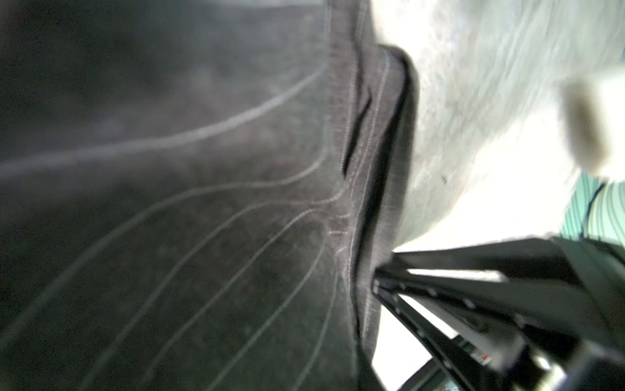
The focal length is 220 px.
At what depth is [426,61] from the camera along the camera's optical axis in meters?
0.117

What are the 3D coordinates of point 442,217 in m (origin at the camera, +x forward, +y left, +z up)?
(0.172, -0.106, -0.012)

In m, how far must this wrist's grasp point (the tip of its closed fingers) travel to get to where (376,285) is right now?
0.051

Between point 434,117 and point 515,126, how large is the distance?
0.108 m

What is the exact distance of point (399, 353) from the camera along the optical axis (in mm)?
209

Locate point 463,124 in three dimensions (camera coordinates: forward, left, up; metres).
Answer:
(0.149, -0.106, 0.049)

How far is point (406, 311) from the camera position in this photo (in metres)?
0.116

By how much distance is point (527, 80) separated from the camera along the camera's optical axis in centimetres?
17.0

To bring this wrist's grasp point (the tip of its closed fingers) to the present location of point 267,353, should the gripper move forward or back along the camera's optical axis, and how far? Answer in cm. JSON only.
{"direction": "back", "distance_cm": 3.0}

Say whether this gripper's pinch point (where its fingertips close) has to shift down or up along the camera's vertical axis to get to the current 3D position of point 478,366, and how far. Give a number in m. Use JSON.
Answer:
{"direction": "down", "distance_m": 0.023}

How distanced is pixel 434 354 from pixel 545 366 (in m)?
0.040

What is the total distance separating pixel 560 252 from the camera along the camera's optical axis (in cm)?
10.2

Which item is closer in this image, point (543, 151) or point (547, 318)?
point (547, 318)

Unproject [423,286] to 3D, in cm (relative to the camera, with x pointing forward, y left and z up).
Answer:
(10.7, -5.6, -3.9)

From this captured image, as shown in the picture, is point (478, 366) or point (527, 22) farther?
point (527, 22)

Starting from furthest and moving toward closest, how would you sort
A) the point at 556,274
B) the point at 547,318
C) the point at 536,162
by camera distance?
1. the point at 536,162
2. the point at 556,274
3. the point at 547,318

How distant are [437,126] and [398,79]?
0.172ft

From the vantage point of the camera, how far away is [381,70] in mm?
98

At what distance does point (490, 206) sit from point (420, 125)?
13.6 cm

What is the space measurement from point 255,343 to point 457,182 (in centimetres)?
17.3

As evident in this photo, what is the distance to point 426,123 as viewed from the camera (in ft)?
0.431

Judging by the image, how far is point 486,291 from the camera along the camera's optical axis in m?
0.093

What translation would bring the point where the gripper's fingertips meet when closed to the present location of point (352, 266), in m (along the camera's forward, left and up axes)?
(0.040, -0.028, 0.013)

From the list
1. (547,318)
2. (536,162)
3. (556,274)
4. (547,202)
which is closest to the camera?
(547,318)

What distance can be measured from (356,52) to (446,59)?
7.1 centimetres

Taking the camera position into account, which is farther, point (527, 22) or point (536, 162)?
point (536, 162)

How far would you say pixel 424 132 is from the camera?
0.438 feet
